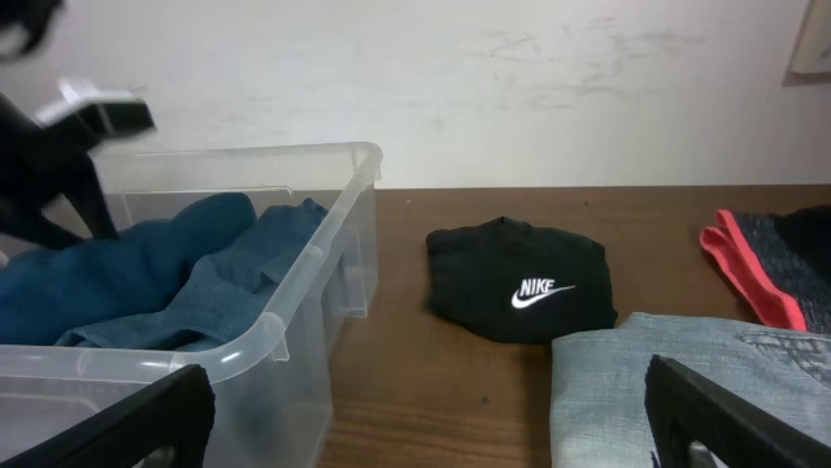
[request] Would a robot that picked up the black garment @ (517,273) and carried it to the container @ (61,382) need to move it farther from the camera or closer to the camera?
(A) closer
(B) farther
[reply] (A)
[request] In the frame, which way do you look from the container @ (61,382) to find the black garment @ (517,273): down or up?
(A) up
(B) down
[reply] (A)
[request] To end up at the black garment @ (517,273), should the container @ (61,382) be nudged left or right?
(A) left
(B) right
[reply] (B)
